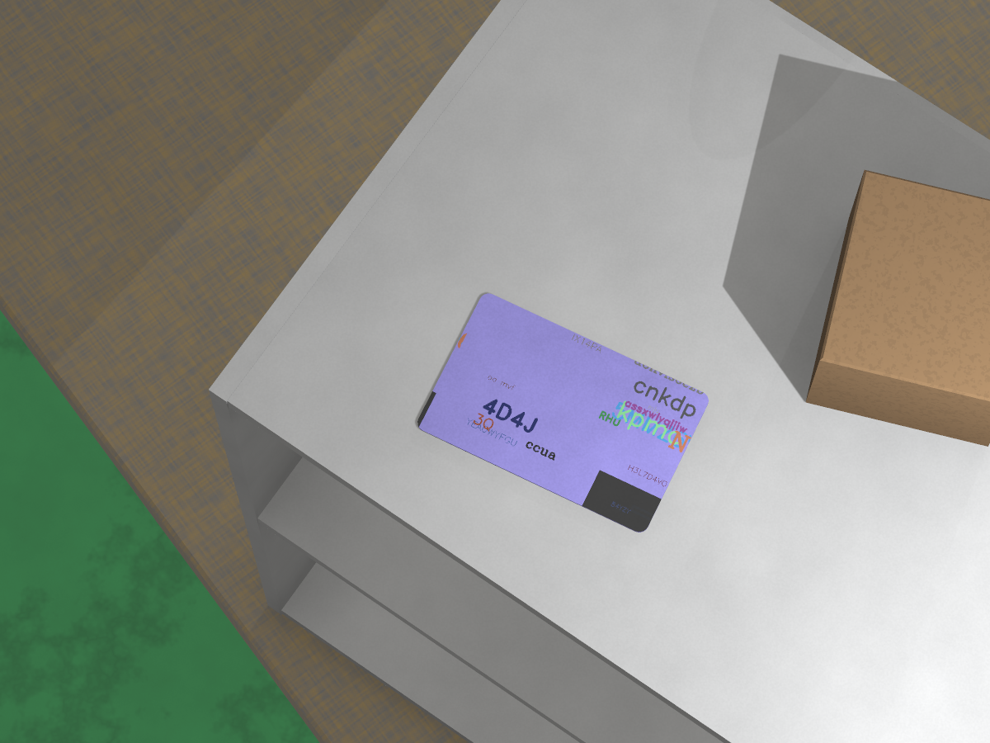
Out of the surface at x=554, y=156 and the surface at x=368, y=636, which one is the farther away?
The surface at x=368, y=636
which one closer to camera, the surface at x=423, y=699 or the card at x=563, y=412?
The card at x=563, y=412
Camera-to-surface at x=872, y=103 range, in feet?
Approx. 3.8 feet
